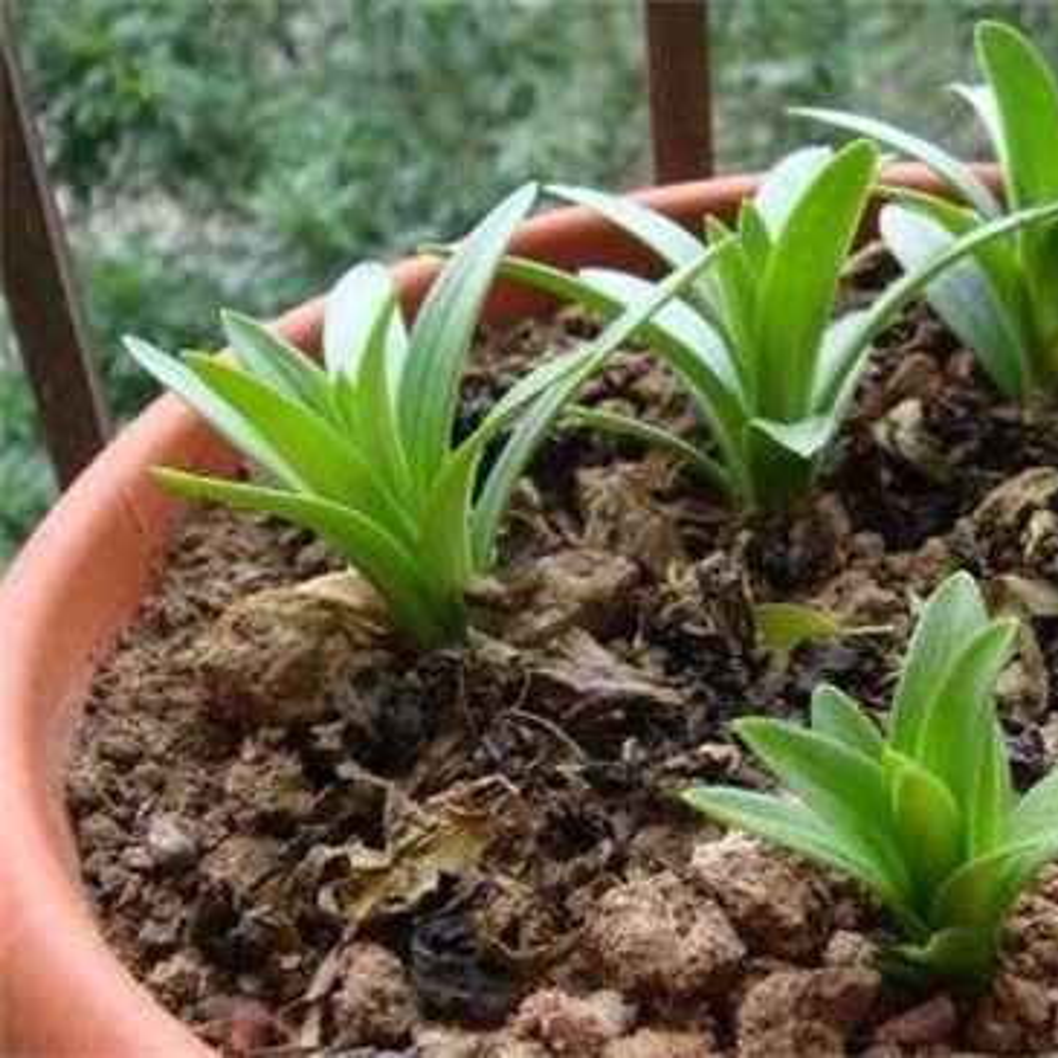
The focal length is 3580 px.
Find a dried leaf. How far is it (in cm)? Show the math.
Location: (418, 850)
Endpoints: (343, 911), (502, 786)
Span in pixels = √((502 − 343)² + (911 − 786)²) = 202 px
Physical span ≈ 3.3 cm
Depth = focal length × physical span / span in pixels = 3580 × 3.3 / 202 = 58.5 cm
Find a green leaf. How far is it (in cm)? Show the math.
Location: (349, 543)
Endpoints: (160, 468), (462, 618)
Span in pixels = √((462 − 160)² + (618 − 468)²) = 337 px
Physical span ≈ 5.8 cm
Depth = focal length × physical span / span in pixels = 3580 × 5.8 / 337 = 61.6 cm
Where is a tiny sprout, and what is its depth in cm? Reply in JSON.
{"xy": [940, 795], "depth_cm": 54.9}
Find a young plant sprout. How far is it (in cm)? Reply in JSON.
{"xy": [766, 317], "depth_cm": 65.3}
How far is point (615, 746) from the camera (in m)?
0.618
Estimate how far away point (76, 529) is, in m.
0.635
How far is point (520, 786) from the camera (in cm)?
60.5
